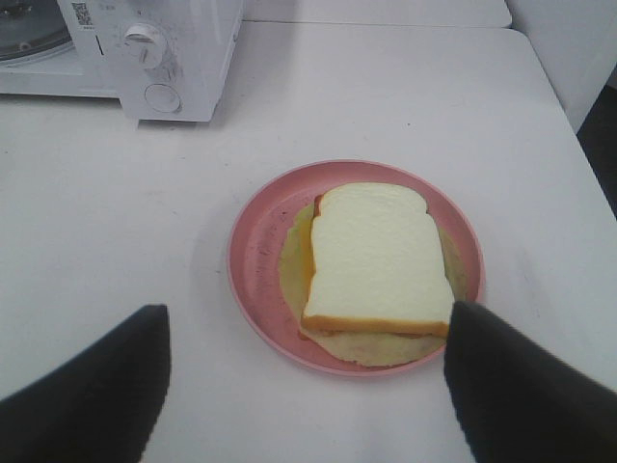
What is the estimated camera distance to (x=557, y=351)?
1.222 ft

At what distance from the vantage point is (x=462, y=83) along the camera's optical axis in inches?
23.55

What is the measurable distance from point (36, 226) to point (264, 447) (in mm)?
291

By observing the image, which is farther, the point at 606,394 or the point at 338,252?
the point at 338,252

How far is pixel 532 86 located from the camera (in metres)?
0.60

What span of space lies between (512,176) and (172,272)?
34.7 centimetres

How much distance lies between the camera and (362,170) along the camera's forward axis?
463 mm

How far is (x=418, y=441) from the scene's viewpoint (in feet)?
1.08

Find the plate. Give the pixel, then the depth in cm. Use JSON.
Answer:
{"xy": [253, 258], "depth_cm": 41.6}

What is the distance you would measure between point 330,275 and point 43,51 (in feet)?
1.36

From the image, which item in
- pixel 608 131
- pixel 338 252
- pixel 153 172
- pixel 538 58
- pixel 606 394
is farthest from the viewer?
pixel 608 131

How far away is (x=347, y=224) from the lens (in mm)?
383

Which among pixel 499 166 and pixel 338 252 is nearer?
pixel 338 252

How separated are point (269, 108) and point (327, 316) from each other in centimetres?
30.3

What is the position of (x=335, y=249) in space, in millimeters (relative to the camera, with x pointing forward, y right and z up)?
(368, 21, -28)

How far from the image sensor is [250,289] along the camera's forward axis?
0.40 m

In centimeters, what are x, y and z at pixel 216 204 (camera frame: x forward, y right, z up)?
(46.6, -8.9, 0.9)

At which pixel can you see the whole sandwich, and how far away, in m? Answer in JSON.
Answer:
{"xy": [378, 258], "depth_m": 0.363}

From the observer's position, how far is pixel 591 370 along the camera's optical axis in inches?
14.30
